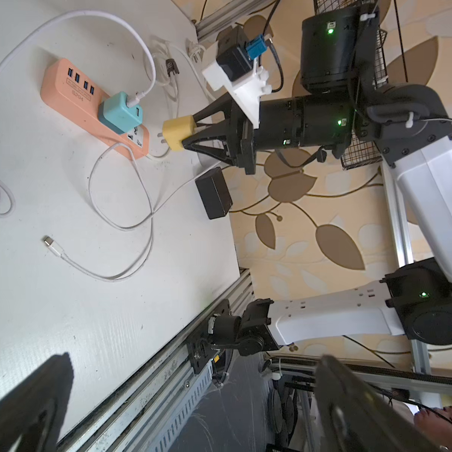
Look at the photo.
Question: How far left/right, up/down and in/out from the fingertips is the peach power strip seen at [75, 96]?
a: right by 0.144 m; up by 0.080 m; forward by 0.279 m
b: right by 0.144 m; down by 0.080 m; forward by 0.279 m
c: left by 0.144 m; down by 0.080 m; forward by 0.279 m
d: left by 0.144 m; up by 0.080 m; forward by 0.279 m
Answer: d: left by 0.144 m; up by 0.080 m; forward by 0.279 m

